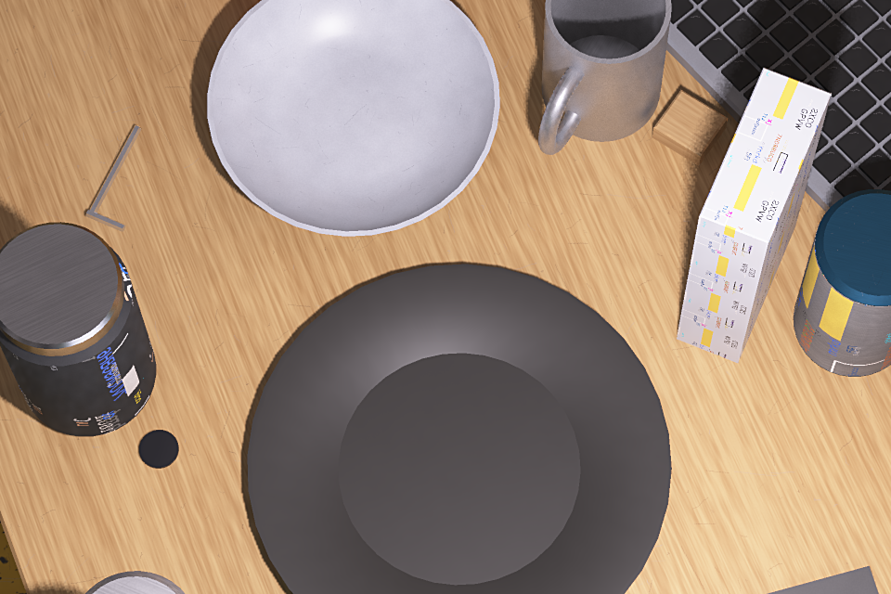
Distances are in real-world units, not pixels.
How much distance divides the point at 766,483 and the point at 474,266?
8.00 inches

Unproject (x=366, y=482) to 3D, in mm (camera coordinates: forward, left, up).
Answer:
(1592, 44, -102)

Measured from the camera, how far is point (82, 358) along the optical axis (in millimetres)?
1490

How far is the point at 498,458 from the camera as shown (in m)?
1.596

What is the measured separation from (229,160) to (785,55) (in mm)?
327

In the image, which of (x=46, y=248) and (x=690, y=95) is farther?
(x=690, y=95)

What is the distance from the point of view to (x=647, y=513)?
5.166 ft

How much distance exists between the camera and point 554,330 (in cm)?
161.5

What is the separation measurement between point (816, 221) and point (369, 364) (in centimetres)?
26.9

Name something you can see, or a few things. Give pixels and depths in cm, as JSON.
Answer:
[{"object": "mug", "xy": [597, 83], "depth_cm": 159.4}, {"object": "jar", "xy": [73, 329], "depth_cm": 147.6}]

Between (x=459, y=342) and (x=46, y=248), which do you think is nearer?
(x=46, y=248)

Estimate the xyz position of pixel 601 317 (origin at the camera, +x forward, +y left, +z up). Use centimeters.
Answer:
(161.4, -8.8, -1.2)

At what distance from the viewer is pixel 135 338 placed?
1.532m

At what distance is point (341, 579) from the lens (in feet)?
5.138

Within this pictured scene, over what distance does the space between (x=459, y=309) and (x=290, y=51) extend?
0.189 m

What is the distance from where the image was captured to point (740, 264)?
1.486 metres

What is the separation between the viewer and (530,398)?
160.8 centimetres
